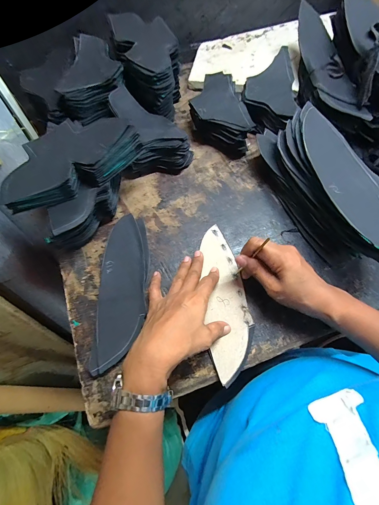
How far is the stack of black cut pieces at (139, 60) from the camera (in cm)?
45.6
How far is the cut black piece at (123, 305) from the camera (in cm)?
35.7
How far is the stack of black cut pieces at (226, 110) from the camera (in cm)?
45.1
